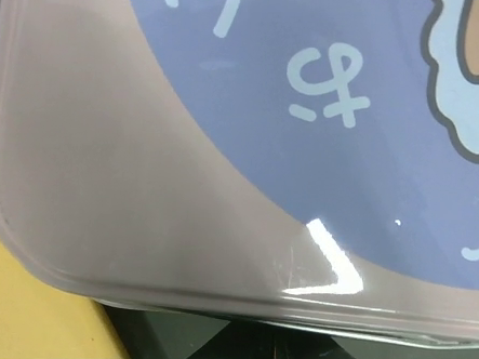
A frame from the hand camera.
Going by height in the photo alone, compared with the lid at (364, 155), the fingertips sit lower.
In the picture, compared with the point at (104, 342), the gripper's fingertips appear higher.
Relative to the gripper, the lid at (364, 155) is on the right.
